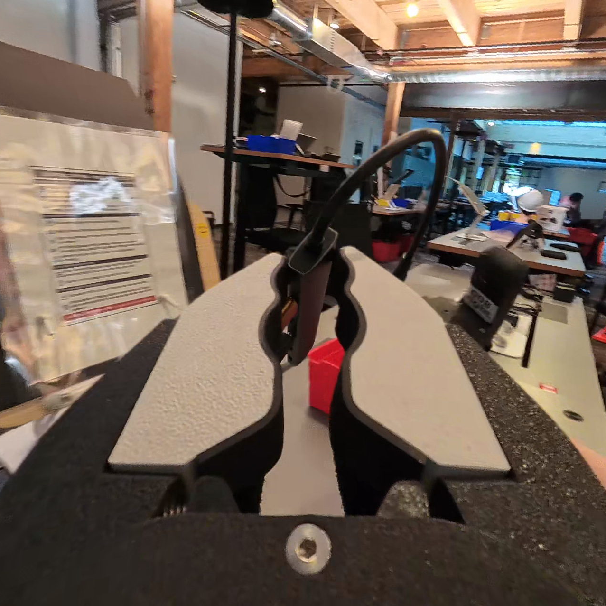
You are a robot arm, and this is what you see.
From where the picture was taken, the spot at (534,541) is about 0.055 metres away.
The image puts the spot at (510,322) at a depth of 1.265 metres.
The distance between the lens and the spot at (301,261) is 0.127 metres.
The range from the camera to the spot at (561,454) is 0.066 metres.
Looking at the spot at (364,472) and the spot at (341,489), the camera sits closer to the spot at (364,472).
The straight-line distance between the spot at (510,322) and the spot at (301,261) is 1.337 metres.
